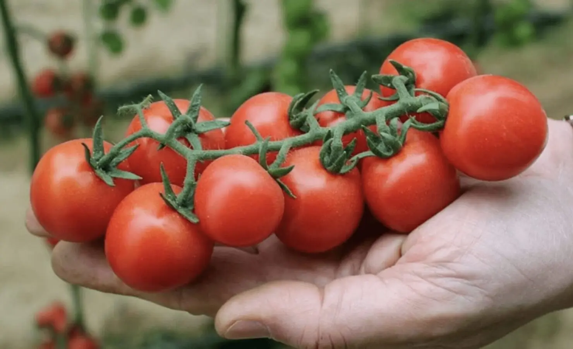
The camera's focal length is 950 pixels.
### What is the longest dimension of the cluster of tomatoes at (x=319, y=195)?
approx. 16.7 cm

### Would the red tomato at (x=154, y=242) go between two walls 7 cm apart? Write 1 for yes and 0 for no.
1

### Guess how far the cluster of tomatoes at (x=319, y=195) is from the lens.
approx. 31.2 cm

### How far would I have to move to get from the red tomato at (x=154, y=242) to the cluster of tomatoes at (x=319, y=195) in a straight line?
approx. 5.6 cm

